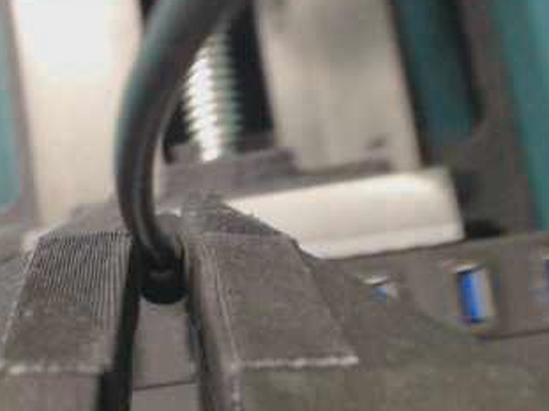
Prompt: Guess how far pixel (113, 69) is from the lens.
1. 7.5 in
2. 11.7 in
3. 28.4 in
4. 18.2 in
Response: 2.

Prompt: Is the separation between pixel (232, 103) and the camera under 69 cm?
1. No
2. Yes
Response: 2.

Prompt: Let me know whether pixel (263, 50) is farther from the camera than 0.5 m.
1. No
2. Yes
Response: 1.

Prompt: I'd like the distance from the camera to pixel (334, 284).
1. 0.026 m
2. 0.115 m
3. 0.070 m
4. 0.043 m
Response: 2.

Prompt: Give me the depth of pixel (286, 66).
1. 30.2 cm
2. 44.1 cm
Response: 1.

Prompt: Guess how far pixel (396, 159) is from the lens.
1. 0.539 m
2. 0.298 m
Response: 2.

